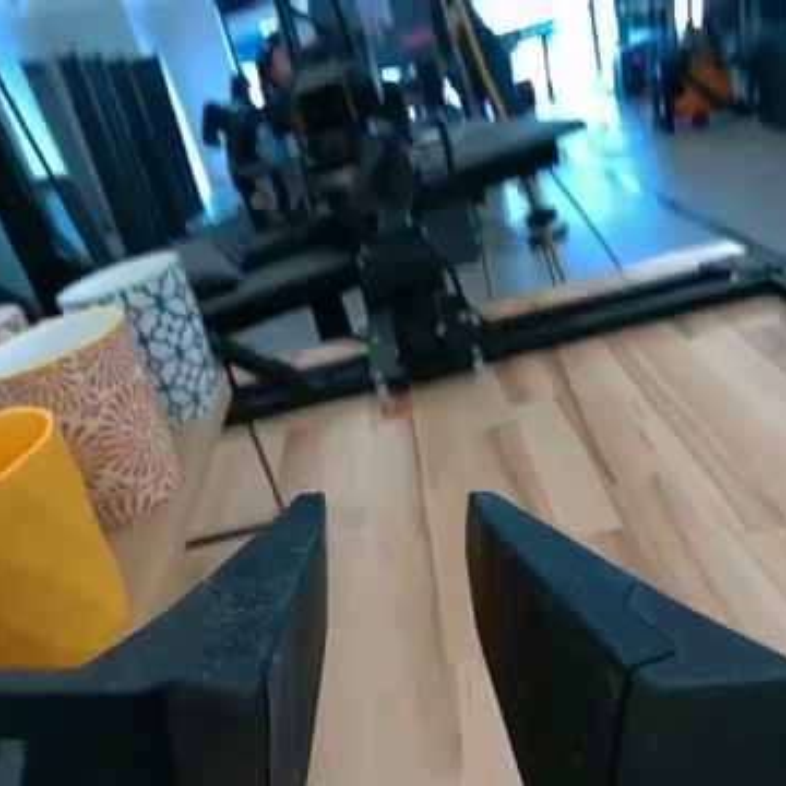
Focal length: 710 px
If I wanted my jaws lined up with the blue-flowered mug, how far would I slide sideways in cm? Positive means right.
-13.3
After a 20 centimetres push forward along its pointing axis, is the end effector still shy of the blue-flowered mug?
Yes.
